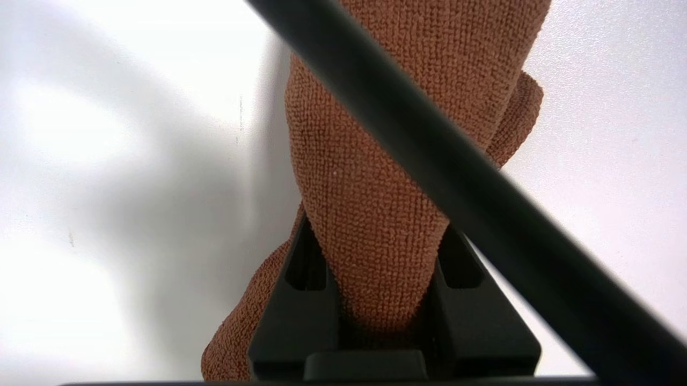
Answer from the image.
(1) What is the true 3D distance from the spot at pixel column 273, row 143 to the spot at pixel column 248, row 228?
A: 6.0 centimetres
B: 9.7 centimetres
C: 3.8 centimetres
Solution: C
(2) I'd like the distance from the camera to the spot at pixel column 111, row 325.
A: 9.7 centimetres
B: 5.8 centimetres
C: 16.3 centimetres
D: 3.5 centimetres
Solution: C
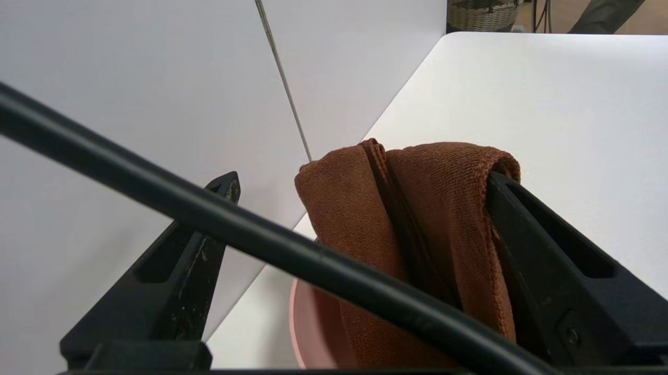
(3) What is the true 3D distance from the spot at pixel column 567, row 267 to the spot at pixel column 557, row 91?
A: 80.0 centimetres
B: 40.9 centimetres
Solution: B
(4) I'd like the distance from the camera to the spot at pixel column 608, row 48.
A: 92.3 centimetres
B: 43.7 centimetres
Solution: B
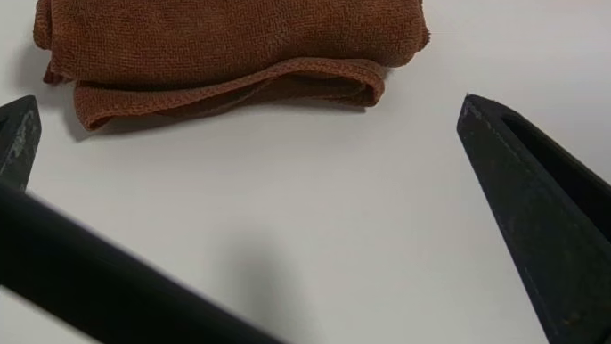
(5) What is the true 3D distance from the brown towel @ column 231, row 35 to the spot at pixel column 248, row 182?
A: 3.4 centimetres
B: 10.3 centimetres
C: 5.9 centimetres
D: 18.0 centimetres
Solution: C
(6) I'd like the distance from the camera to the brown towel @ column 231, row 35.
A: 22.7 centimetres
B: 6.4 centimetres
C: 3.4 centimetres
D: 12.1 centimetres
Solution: A
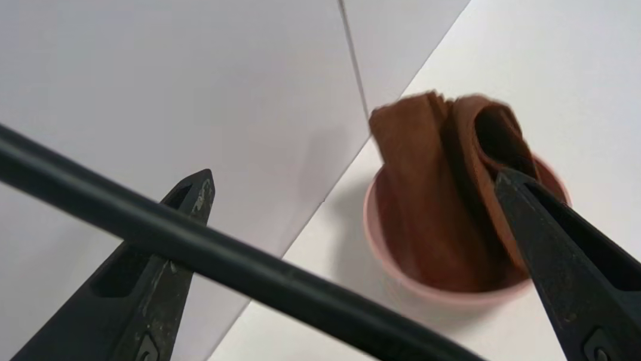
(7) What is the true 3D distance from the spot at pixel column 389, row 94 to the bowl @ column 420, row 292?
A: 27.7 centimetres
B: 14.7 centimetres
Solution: A
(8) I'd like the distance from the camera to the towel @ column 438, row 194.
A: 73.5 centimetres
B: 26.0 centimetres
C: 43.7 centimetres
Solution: B
